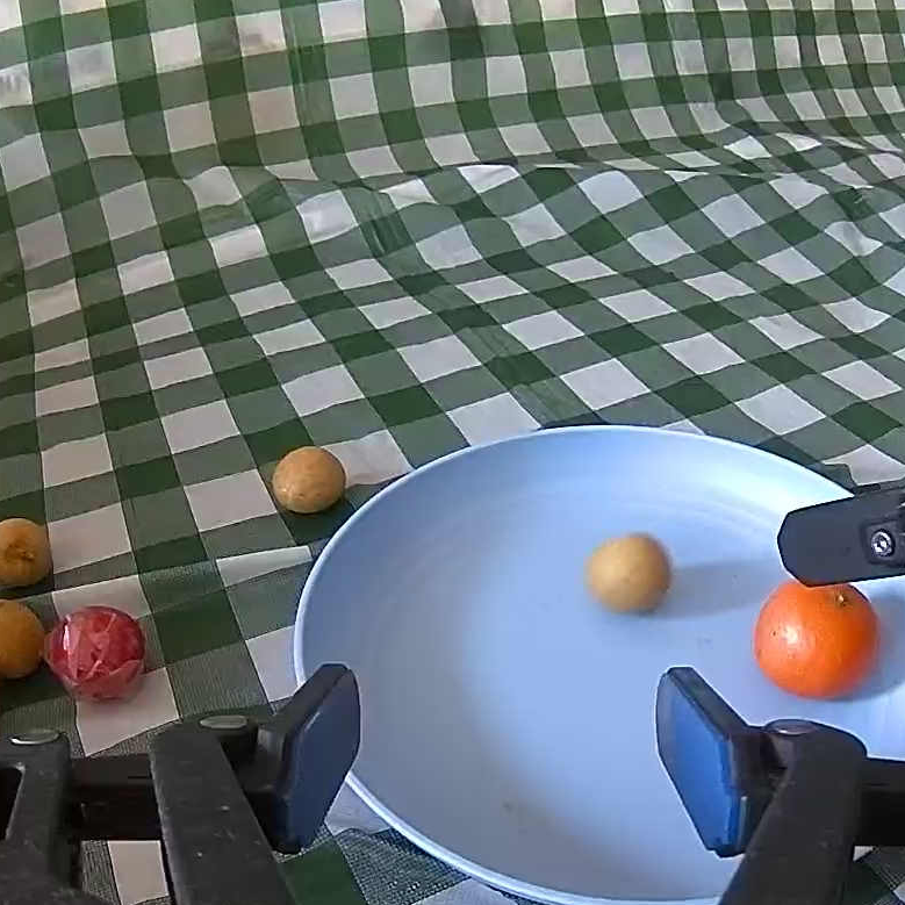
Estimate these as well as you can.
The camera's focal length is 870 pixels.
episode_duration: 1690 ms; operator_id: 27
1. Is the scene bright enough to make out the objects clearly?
Yes, the scene is lit well enough to see the objects clearly.
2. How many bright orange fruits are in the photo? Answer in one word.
One
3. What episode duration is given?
1690 ms
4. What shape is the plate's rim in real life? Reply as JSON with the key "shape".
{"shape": "round"}
5. How much is the width of the small tan fruit near x=627, y=574, in cm? Just the number.
2.8
